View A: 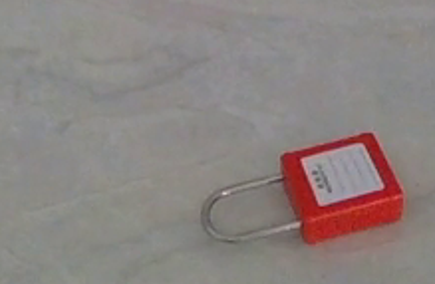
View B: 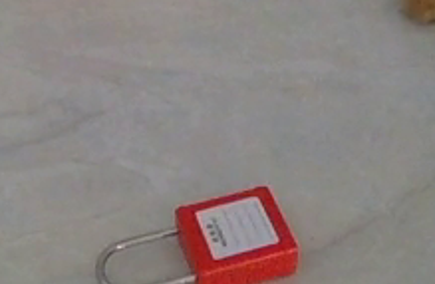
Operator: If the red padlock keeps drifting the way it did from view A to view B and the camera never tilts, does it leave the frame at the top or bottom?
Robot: Bottom
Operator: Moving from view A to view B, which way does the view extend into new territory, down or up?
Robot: Up
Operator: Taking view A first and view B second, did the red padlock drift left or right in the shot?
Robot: Left
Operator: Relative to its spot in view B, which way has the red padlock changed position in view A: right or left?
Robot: Right
